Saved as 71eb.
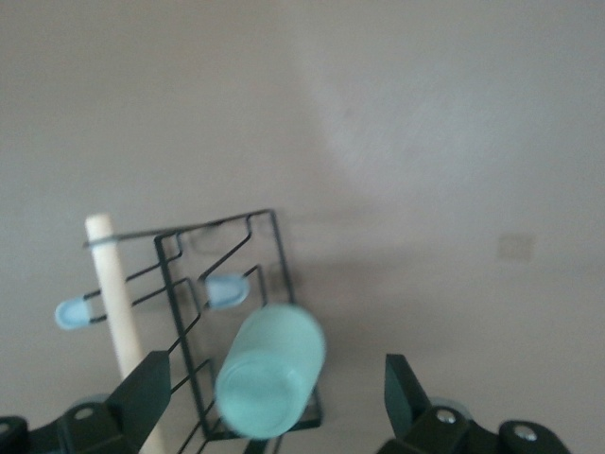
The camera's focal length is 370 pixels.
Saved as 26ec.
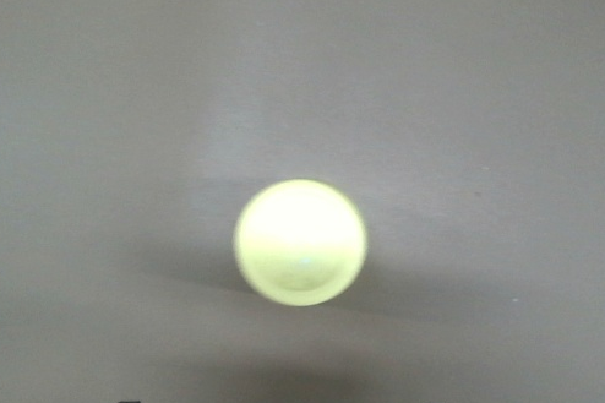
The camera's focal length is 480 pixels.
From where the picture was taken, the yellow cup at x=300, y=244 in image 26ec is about 21 centimetres away.
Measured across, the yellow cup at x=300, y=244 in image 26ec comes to 6 centimetres.
